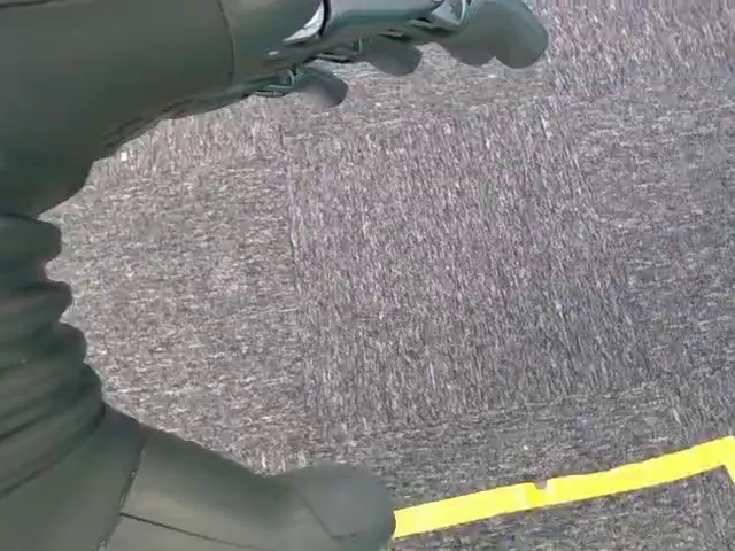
Q1. What distance is the point at 474,393 from the camera at? (Unit: inches) Tell me briefly.
A1. I'd estimate 19.0 in.

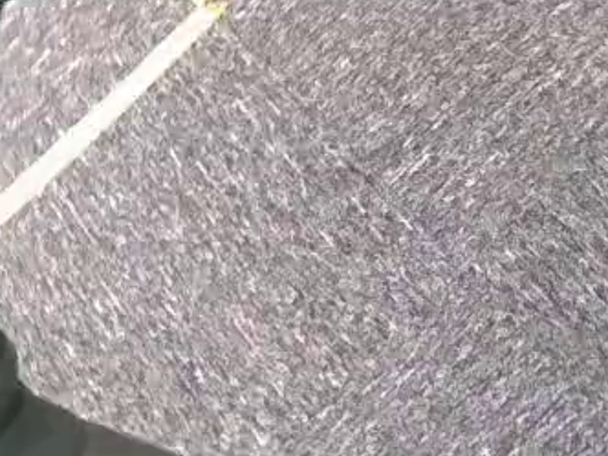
Q2. What distance is the point at 436,422 from the camera at? (Unit: inches) Tell me briefly.
A2. I'd estimate 16.3 in.

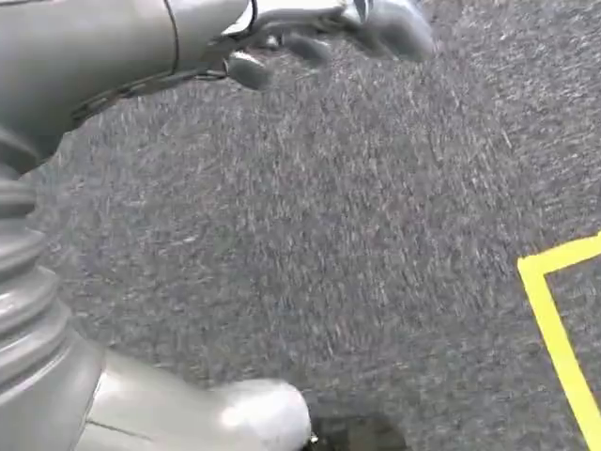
Q3. What distance is the point at 416,91 from the camera at? (Unit: inches) Tell me briefly.
A3. I'd estimate 20.7 in.

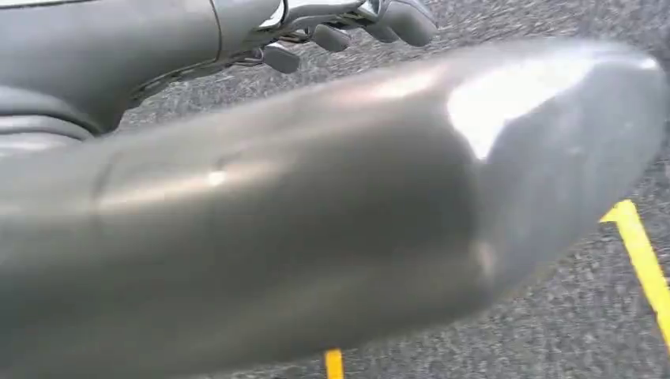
Q4. What distance is the point at 487,338 from the camera at? (Unit: inches) Tell me briefly.
A4. I'd estimate 17.5 in.

